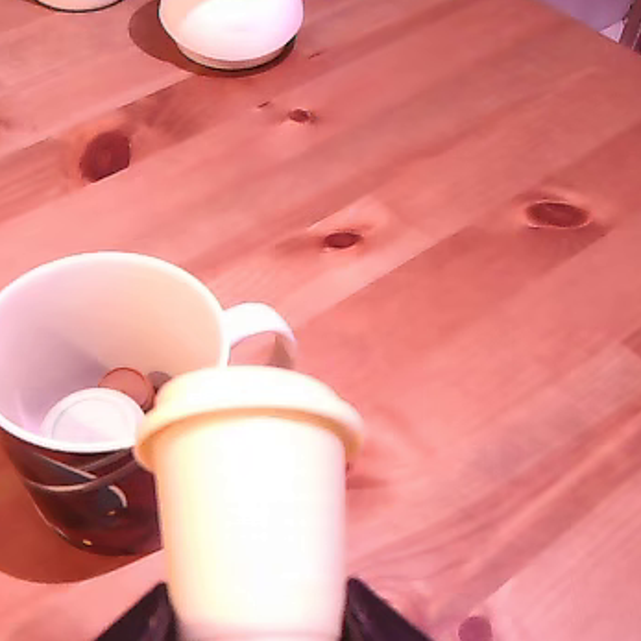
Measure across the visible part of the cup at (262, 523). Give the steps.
Physical size ≈ 2.7 cm
Endpoints: (161, 523), (344, 523)
Size in pixels = 344 - 161 = 183 px
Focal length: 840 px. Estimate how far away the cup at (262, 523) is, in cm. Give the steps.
Distance from the camera = focal length · physical size / size in pixels = 840 · 2.7 / 183 = 12.4 cm
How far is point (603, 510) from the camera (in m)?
0.315
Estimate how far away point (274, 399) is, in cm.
11.9
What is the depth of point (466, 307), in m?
0.375
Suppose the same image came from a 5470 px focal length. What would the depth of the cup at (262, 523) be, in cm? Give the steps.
Distance from the camera = focal length · physical size / size in pixels = 5470 · 2.7 / 183 = 80.7 cm
